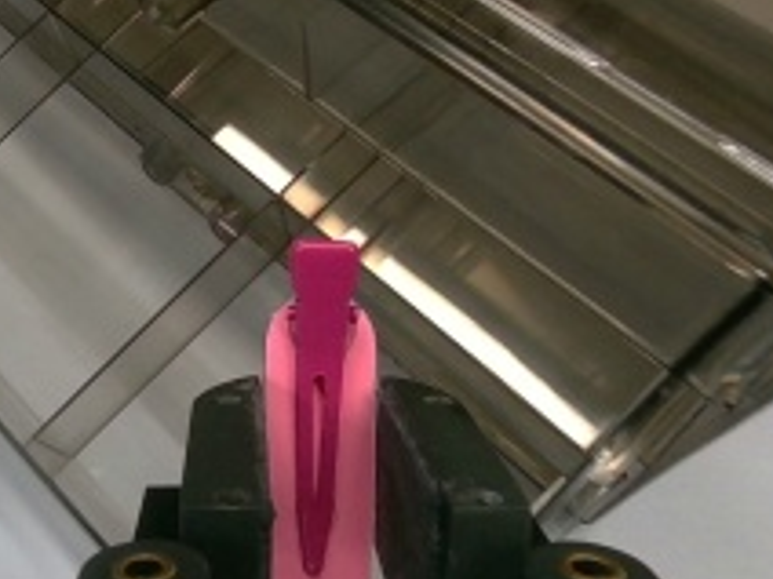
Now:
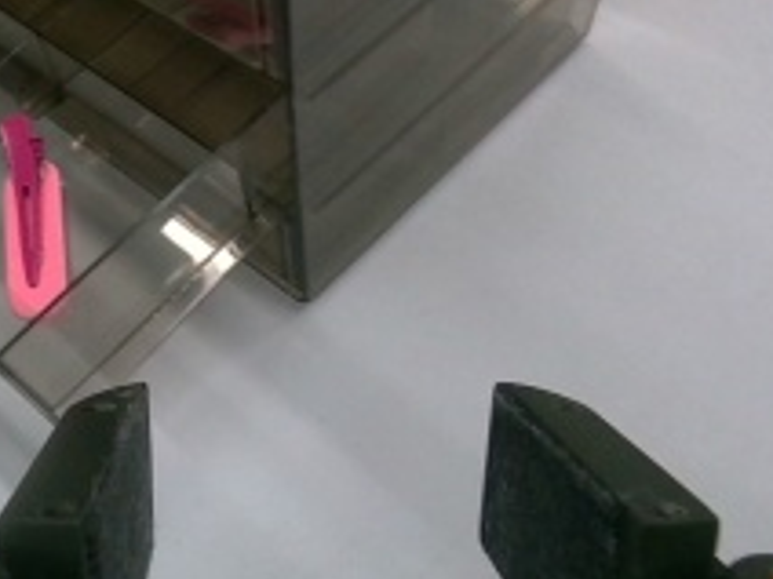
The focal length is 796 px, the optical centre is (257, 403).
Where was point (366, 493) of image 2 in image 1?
out of view
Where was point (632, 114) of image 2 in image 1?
out of view
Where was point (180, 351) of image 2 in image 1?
hidden
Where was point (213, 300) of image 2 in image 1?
hidden
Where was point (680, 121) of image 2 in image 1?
out of view
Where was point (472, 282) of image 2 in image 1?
out of view
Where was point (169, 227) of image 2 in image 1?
hidden
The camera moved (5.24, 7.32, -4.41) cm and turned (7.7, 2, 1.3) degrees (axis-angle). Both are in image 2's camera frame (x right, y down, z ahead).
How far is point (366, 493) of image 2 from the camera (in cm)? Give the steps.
Match in image 1: out of view, so can't triangulate
Depth ≈ 18.9 cm
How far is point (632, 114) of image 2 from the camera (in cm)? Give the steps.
Match in image 1: out of view, so can't triangulate
Depth ≈ 23.2 cm
